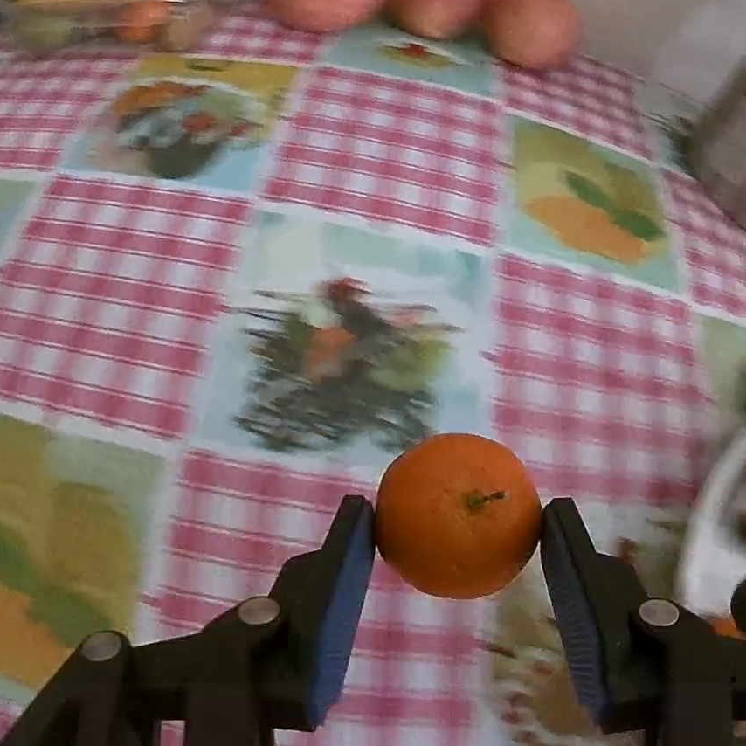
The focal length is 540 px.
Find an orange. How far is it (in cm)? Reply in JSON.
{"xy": [459, 500], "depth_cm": 10.9}
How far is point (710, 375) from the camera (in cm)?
27.3
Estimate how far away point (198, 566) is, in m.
0.17
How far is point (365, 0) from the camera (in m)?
0.29
